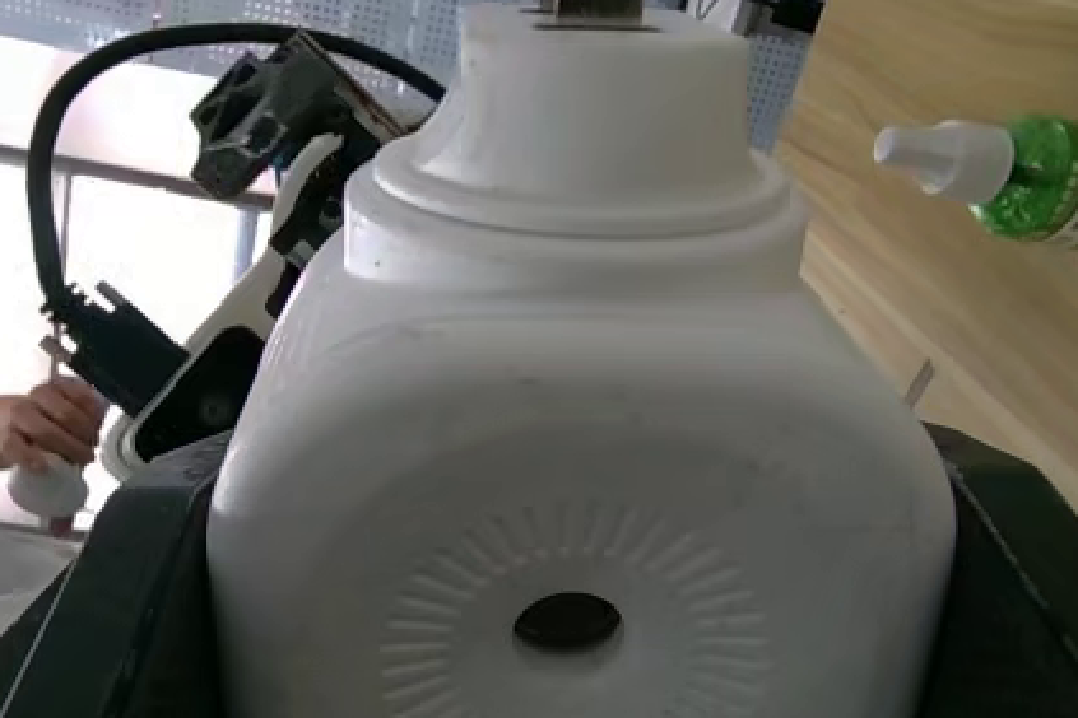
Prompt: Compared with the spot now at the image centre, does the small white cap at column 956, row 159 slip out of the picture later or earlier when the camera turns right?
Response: Later

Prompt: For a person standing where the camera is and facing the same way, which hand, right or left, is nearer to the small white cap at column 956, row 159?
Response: Right

